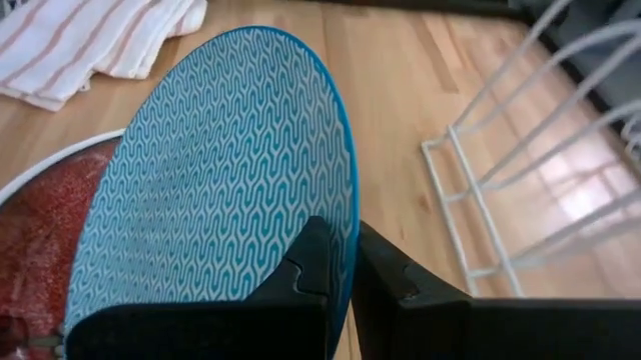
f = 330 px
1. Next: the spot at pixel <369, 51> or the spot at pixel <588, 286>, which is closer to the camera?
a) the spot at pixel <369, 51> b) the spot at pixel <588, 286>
b
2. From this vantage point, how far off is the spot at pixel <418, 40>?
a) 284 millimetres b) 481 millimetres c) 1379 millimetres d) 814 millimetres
b
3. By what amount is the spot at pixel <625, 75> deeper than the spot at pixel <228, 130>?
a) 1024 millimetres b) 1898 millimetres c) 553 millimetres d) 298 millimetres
d
